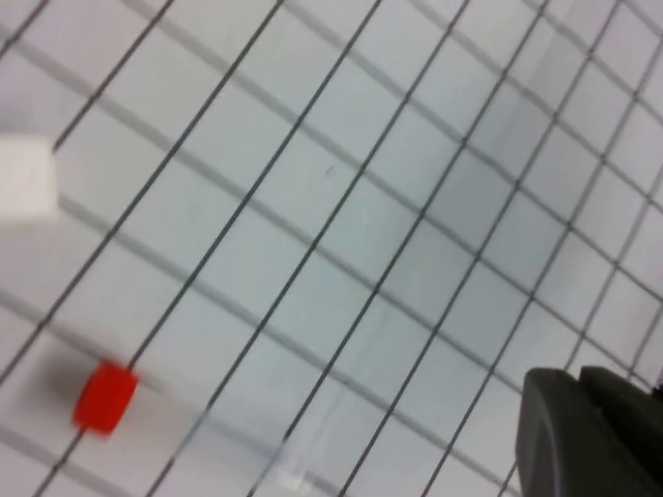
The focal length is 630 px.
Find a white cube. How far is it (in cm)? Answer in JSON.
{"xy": [22, 175], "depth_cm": 26.2}
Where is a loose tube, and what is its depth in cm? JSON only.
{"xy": [105, 396], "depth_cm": 28.0}
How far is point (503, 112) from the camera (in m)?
0.378
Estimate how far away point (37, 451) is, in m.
0.277
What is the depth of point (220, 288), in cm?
31.1
